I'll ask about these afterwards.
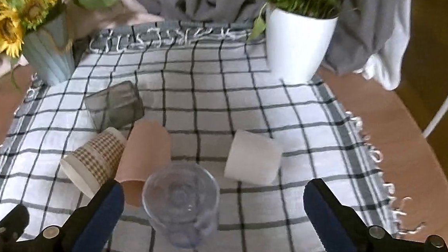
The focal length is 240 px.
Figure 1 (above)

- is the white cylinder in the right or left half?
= right
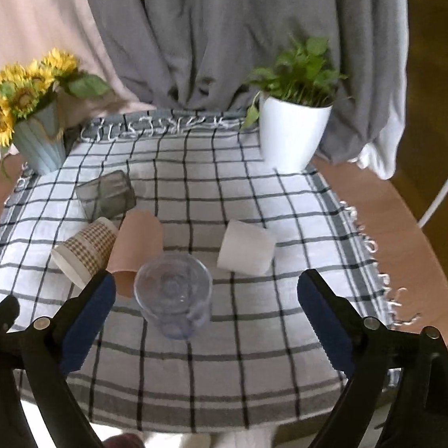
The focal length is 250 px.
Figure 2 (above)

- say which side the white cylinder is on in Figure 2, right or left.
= right
